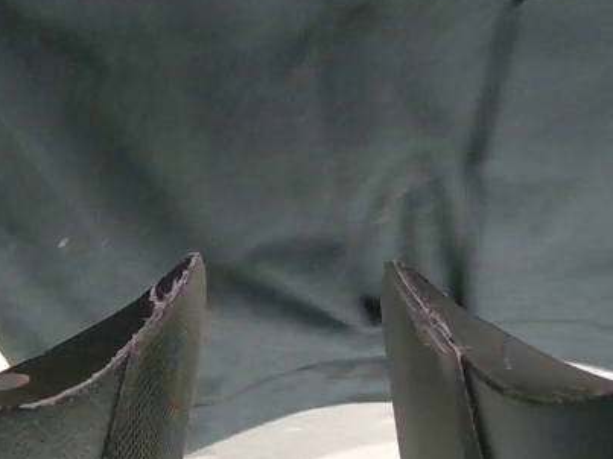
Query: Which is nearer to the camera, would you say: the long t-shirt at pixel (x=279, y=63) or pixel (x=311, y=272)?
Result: The long t-shirt at pixel (x=279, y=63).
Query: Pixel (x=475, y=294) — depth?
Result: About 21.5 cm.
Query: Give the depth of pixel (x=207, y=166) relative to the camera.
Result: About 16.7 cm.
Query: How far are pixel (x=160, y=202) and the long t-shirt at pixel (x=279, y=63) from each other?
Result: About 5.2 cm.
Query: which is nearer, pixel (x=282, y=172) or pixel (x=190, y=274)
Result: Pixel (x=190, y=274).
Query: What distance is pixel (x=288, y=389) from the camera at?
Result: About 22.4 cm.
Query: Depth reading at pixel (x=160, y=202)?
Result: About 17.1 cm.
